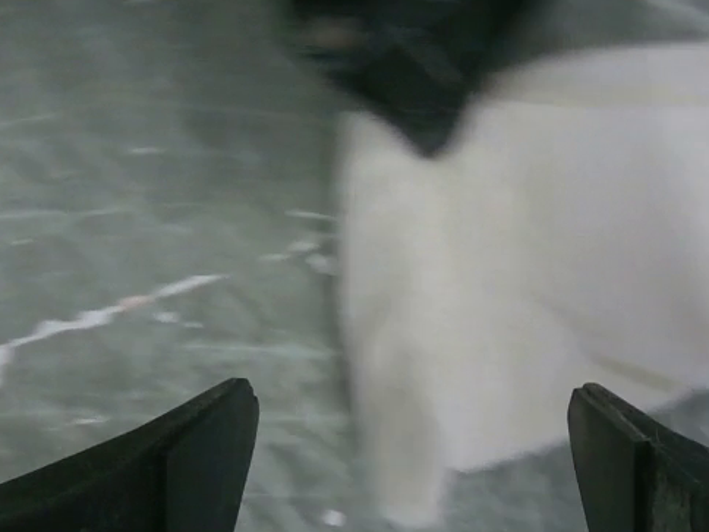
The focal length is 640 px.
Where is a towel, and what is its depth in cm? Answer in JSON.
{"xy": [624, 244], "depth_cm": 26.8}
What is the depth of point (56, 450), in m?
0.234
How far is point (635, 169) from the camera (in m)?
0.261
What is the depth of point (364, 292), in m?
0.252
